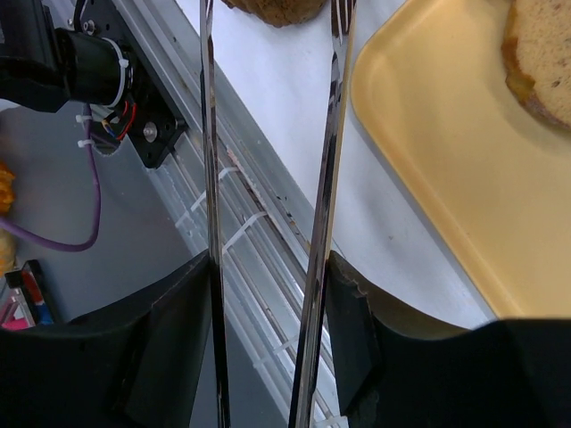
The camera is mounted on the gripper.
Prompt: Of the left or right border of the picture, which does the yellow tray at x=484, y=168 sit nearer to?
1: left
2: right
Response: 2

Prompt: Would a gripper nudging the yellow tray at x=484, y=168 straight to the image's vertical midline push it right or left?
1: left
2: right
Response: 1

